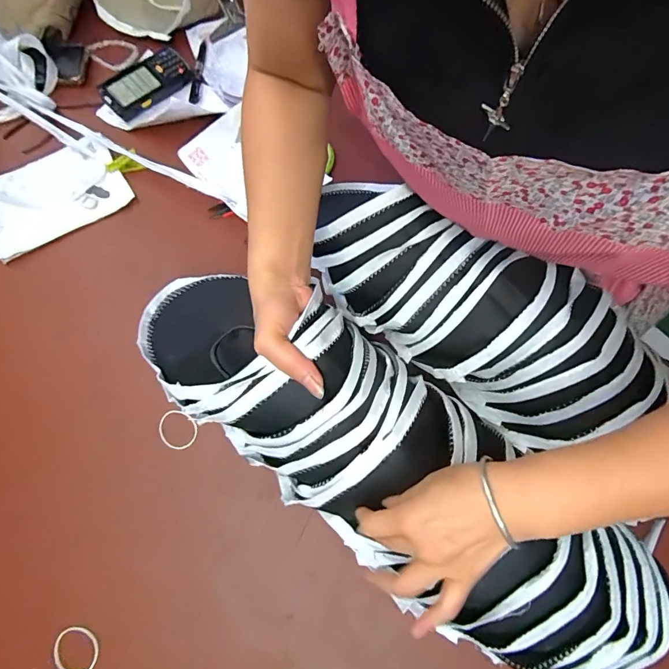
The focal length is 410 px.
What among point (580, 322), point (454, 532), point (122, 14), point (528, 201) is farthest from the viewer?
point (122, 14)

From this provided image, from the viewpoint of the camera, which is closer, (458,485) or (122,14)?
(458,485)

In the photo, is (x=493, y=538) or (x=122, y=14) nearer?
(x=493, y=538)

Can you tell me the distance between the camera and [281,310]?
0.37 m

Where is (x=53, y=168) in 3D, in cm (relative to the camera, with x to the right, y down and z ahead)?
(-43.5, -25.5, 65.6)

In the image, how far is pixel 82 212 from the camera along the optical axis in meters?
0.63

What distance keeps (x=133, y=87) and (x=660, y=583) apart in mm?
939

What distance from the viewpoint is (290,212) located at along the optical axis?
1.320ft

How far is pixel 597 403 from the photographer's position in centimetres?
38.8

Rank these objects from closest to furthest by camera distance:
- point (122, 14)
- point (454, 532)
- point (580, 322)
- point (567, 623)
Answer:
1. point (454, 532)
2. point (567, 623)
3. point (580, 322)
4. point (122, 14)

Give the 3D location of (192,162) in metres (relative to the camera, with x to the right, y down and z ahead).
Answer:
(-0.221, -0.267, 0.653)

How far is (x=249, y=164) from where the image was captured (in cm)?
41.5

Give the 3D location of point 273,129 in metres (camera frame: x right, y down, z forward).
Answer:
(-0.058, -0.194, 0.398)

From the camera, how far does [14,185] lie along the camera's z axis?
0.64 metres

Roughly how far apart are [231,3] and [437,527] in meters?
0.86

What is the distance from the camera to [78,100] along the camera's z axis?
26.99 inches

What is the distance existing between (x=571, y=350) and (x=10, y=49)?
87.5 centimetres

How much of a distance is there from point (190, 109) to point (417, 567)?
2.421ft

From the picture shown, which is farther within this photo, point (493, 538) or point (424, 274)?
point (424, 274)

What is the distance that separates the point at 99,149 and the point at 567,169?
68.4 centimetres

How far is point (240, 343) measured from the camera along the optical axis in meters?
0.47

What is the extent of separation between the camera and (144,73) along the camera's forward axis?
68.4 cm

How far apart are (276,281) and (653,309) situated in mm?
459
